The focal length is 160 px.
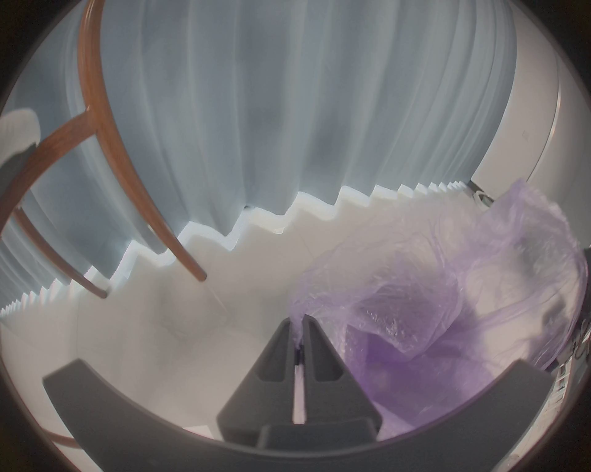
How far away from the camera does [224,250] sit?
439mm

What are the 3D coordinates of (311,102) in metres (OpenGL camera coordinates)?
(0.040, 0.330, -0.319)

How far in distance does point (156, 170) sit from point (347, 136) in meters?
0.500

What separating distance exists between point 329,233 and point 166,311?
526mm

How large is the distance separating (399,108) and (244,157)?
20.43 inches

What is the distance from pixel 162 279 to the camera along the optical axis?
352mm

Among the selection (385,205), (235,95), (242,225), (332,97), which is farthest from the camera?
(385,205)

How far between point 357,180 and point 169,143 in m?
0.644

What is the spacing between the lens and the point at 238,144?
1.149ft

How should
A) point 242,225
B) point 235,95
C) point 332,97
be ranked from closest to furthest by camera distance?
point 235,95 < point 332,97 < point 242,225

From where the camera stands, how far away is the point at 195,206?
0.385 m

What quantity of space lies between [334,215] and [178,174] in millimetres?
518

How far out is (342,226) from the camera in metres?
0.561

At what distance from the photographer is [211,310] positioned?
328 millimetres

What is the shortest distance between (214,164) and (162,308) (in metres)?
0.369

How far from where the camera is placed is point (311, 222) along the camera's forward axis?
559mm

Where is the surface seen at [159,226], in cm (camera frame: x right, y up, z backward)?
(-21.3, 1.7, -20.3)

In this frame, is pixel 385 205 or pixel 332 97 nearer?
pixel 332 97

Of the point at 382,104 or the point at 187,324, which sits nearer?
the point at 187,324

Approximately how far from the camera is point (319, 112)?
36.6 cm

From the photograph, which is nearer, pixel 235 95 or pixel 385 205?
pixel 235 95

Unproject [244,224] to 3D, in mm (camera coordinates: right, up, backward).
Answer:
(-169, 40, -515)

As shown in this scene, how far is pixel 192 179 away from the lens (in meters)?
0.317
